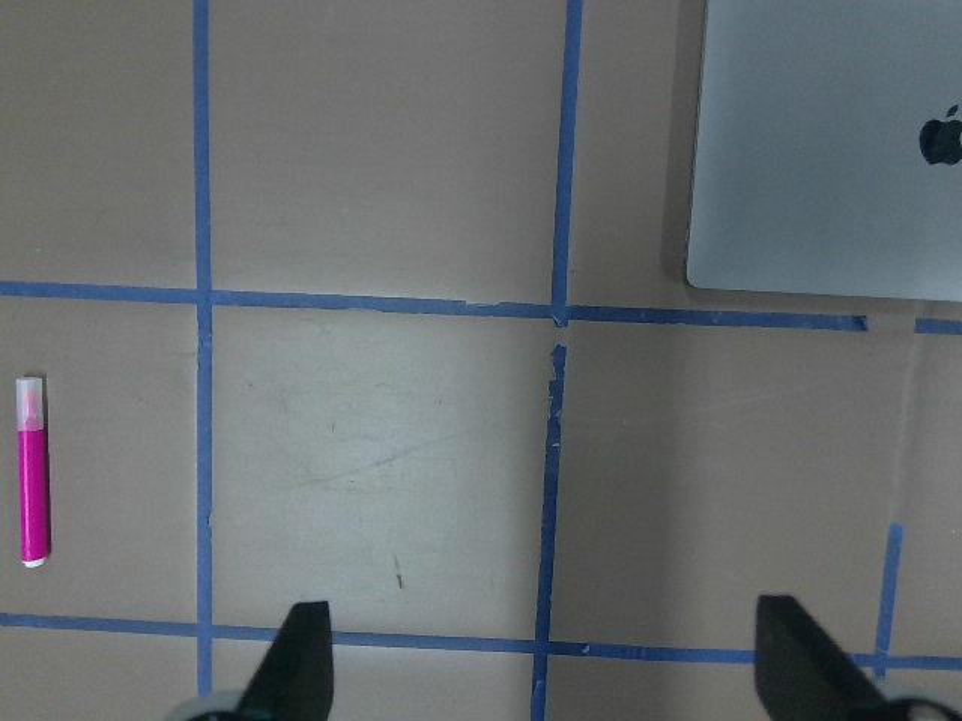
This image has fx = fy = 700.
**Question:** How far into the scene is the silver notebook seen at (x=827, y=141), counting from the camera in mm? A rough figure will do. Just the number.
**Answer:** 444

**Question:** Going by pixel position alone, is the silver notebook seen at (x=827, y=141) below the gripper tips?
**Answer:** no

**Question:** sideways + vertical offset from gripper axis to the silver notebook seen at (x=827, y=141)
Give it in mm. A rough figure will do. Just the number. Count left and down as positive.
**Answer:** -204, -166

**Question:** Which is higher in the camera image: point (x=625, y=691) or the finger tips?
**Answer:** the finger tips

